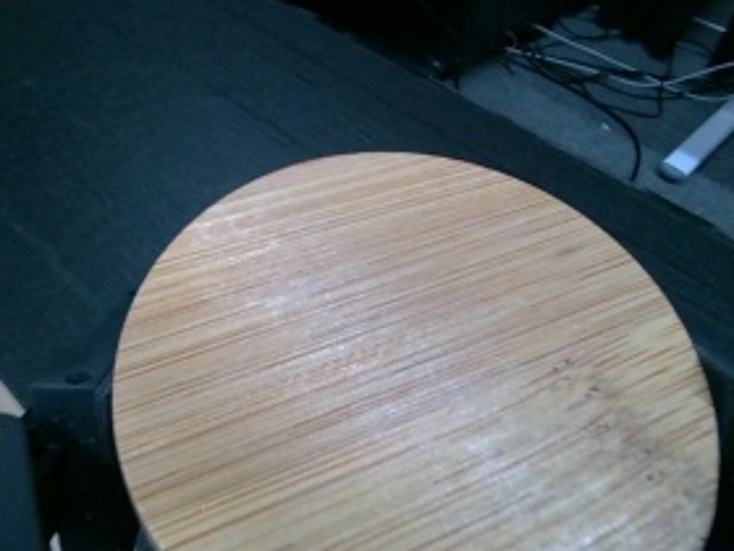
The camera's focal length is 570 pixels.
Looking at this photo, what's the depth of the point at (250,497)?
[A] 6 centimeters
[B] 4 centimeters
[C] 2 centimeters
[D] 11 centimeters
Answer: [A] 6 centimeters
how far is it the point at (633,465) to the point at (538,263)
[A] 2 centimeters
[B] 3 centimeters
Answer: [B] 3 centimeters
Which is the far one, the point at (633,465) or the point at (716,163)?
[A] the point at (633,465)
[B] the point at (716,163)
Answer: [B] the point at (716,163)
